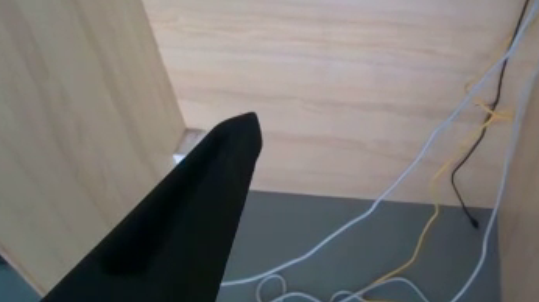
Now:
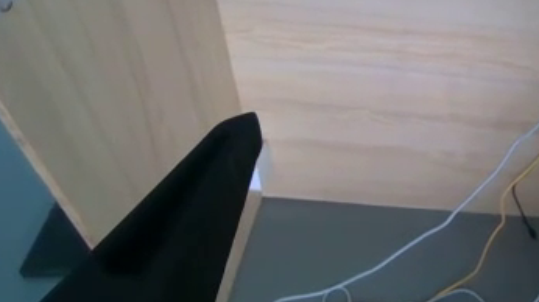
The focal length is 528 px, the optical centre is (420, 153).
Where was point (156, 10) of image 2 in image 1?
out of view
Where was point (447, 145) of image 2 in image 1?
[381, 134]
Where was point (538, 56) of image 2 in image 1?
[458, 44]
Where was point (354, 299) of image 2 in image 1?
[289, 287]
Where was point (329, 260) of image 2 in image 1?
[267, 249]
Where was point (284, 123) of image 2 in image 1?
[216, 114]
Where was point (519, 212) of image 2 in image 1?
[459, 202]
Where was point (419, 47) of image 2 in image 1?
[341, 35]
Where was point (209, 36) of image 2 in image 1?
[128, 24]
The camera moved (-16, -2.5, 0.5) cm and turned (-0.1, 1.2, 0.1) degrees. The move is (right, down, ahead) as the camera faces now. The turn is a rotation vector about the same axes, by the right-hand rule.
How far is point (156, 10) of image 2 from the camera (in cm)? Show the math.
In image 1: out of view, so can't triangulate
Depth by eye ≈ 69.1 cm
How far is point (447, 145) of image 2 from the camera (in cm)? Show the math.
In image 1: (381, 134)
Lens distortion: small
Corrected for the turn = (381, 134) rotated by (0.1, -1.2, -0.1) degrees = (370, 133)
Parallax in x = 370 − 447 = -77 px
Pixels from centre = 370 − 420 = -50 px
Depth = (focal length × move right − pixels from centre × move ahead) / parallax = (528 × (-16) − (-50) × 0.5) / (-77) = (-8448 − (-25)) / (-77) = -8423 / (-77) = 109.4 cm
